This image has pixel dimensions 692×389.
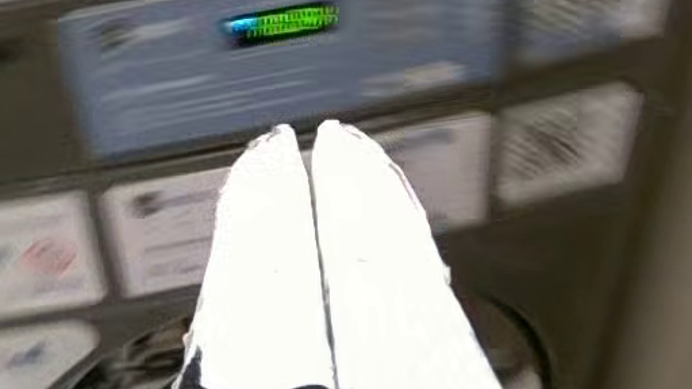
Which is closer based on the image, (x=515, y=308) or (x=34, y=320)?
(x=34, y=320)

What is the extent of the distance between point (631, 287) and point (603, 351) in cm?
9.0

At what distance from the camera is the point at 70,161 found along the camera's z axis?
56.5 cm

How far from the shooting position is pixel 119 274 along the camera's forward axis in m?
0.642

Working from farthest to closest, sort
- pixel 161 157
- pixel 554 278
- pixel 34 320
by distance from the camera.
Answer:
pixel 554 278 → pixel 34 320 → pixel 161 157

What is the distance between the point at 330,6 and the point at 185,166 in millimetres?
147

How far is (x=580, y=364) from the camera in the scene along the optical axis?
94.3 centimetres

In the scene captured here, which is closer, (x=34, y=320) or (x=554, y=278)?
(x=34, y=320)

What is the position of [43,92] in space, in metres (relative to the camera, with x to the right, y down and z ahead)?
(-0.188, -0.064, 0.526)

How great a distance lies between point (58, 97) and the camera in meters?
0.532

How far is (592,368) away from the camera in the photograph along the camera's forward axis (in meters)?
0.974

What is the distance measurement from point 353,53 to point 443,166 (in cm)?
13.7

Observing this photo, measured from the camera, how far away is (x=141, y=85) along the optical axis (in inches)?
21.35

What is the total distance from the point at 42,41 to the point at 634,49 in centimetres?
42.4

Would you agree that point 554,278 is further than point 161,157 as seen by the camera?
Yes

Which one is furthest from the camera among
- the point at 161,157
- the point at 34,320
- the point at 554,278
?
the point at 554,278

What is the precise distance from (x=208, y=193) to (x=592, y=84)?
0.297 metres

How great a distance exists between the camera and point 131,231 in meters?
0.617

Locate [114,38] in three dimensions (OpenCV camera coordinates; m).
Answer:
(-0.140, -0.094, 0.515)

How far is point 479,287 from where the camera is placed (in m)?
0.789

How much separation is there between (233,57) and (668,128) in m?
0.432

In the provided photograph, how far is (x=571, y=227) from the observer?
78.3 centimetres

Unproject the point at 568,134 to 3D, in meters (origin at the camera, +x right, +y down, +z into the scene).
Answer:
(0.167, -0.047, 0.702)
